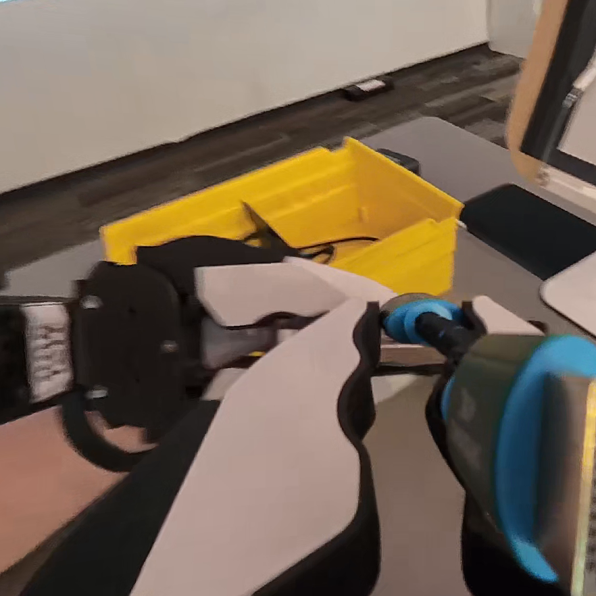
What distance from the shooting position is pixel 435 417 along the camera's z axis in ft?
0.367

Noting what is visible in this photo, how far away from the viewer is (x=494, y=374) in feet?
0.226

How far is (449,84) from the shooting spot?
10.168ft

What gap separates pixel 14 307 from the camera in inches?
9.10

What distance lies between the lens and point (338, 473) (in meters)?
0.079

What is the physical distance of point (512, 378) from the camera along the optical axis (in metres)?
0.064

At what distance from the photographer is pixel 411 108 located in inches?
115.28

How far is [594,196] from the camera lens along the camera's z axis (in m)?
0.375

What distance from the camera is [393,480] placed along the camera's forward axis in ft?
1.308
